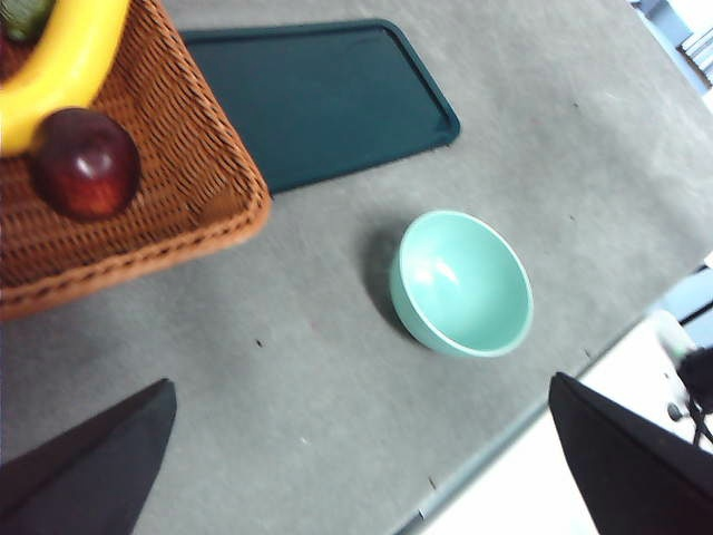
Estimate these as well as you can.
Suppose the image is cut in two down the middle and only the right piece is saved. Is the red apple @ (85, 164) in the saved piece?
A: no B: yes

A: no

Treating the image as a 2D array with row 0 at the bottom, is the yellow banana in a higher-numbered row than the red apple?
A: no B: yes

B: yes

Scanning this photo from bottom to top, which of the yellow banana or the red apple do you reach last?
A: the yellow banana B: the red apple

A: the yellow banana

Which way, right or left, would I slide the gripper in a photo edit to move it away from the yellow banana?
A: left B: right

B: right

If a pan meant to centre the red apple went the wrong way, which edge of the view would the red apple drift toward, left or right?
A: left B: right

A: left

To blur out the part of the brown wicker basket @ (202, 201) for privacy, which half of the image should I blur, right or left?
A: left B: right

A: left

